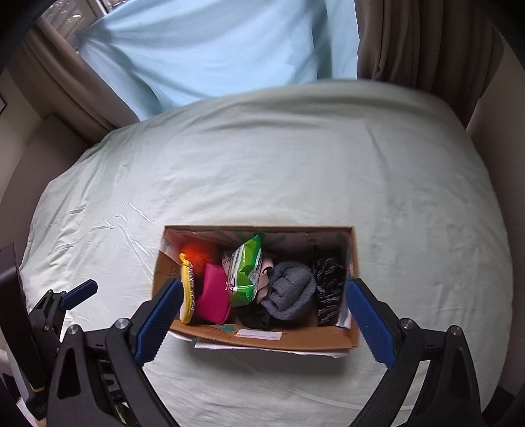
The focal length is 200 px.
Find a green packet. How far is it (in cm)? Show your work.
Position in the image: (245, 266)
Edge pixels: (240, 306), (248, 240)
Span in the image = √((248 - 240)² + (306 - 240)²) = 66 px
Real span ≈ 10.0 cm
Distance = focal length × real span / span in the image = 200 × 10.0 / 66 = 30.3 cm
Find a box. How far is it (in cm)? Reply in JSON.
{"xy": [279, 240], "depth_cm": 30.5}
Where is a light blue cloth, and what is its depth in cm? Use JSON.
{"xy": [216, 56], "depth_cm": 61.5}
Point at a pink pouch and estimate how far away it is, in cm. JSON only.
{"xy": [212, 306], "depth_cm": 30.3}
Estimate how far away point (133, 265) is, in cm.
42.5
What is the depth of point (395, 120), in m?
0.408
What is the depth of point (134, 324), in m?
0.075
